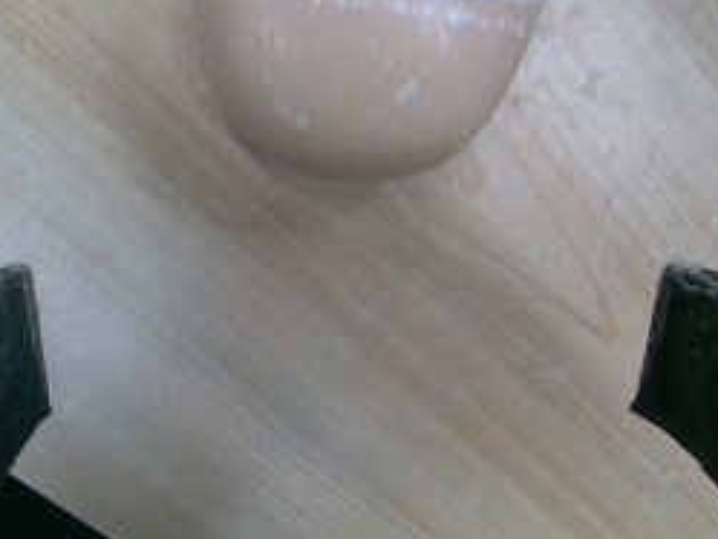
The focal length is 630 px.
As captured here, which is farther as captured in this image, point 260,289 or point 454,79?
point 260,289

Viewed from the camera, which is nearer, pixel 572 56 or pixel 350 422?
pixel 572 56

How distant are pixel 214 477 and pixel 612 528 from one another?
0.10 metres

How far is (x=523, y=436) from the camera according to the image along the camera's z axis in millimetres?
157

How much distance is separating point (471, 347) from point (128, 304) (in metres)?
0.08

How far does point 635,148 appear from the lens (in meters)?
0.14

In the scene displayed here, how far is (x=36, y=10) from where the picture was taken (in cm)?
11.3

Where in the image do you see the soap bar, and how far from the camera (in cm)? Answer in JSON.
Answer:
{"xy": [379, 38], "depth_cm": 9.6}

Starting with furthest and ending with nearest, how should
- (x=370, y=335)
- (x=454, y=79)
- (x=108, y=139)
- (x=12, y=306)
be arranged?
(x=370, y=335)
(x=108, y=139)
(x=454, y=79)
(x=12, y=306)

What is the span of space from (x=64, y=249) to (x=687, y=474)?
0.528ft

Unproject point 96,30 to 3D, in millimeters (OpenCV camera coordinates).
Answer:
(-50, -46, 115)

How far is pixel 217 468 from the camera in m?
0.15

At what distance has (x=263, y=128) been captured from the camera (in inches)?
4.17

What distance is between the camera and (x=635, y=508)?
0.17 metres

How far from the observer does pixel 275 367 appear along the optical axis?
0.14 m

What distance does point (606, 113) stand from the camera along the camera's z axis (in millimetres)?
133

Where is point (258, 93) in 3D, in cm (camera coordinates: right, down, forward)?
(-1.7, -2.9, 10.1)

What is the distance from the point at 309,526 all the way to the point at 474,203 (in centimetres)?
9.0
